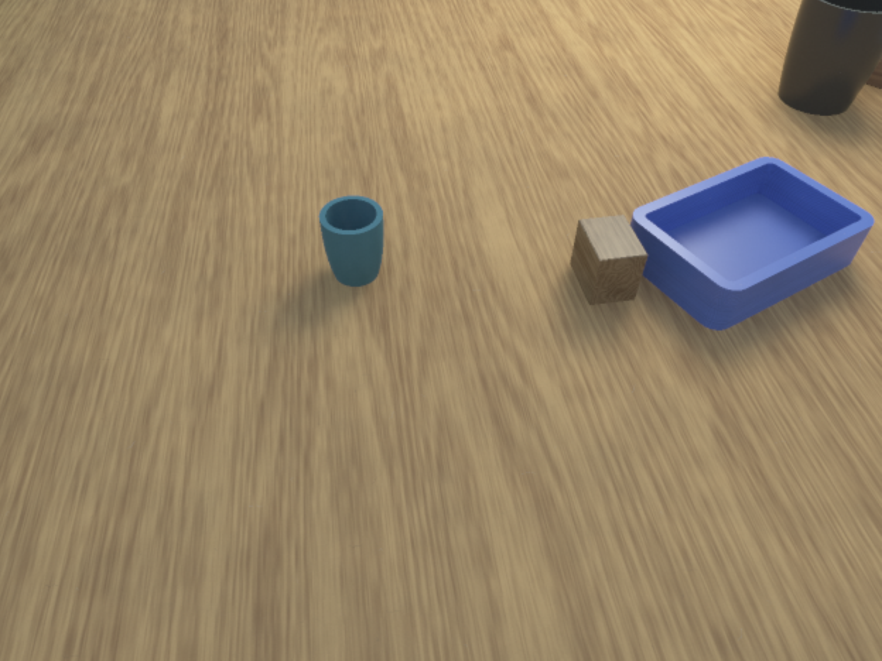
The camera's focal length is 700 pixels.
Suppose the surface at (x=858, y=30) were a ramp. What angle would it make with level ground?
approximately 88°
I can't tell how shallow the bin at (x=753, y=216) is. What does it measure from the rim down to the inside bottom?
approximately 0.030 m
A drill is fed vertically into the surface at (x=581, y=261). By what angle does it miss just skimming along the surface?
approximately 0°
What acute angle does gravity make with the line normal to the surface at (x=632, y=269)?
approximately 90°
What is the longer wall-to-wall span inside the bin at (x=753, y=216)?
approximately 0.141 m
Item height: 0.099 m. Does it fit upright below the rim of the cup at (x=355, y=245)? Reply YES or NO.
NO
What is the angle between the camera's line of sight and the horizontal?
approximately 46°
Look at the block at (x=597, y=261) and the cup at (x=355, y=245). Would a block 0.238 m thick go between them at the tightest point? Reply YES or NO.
NO
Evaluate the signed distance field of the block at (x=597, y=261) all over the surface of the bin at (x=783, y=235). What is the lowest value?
approximately 0.009 m
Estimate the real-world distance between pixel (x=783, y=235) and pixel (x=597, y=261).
approximately 0.182 m
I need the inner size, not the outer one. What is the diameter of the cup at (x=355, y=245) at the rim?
approximately 0.037 m
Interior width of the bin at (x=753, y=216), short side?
approximately 0.088 m
